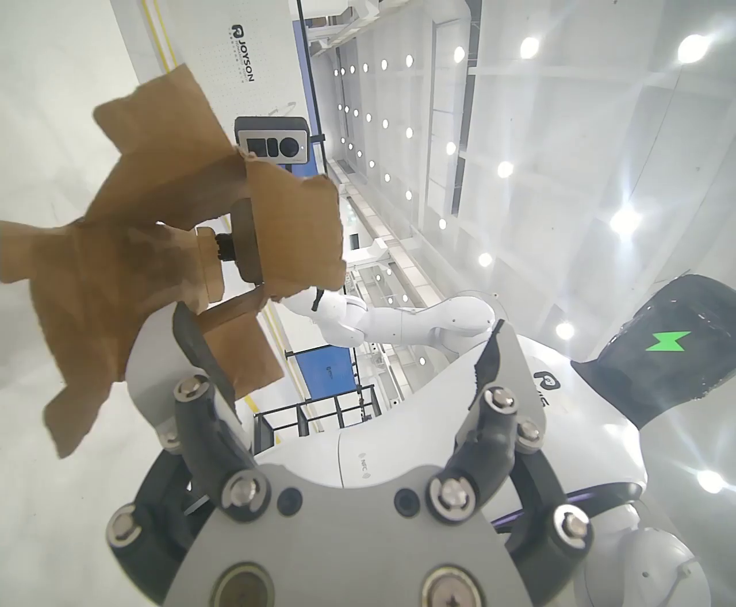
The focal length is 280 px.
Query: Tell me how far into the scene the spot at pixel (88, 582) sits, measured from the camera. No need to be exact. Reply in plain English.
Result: It's roughly 0.2 m from the lens.
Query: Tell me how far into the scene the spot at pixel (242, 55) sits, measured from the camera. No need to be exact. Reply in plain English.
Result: It's roughly 2.1 m from the lens.
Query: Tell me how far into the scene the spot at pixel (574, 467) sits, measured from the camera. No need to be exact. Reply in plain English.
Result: It's roughly 0.3 m from the lens.
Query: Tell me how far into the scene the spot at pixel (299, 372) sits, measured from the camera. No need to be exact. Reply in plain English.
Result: It's roughly 4.1 m from the lens.
